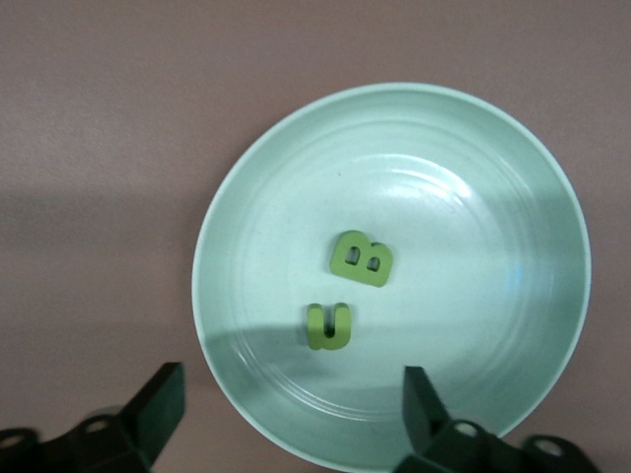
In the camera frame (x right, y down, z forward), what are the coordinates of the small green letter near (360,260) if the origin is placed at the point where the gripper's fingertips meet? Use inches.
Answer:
(1.2, -2.0, 1.3)
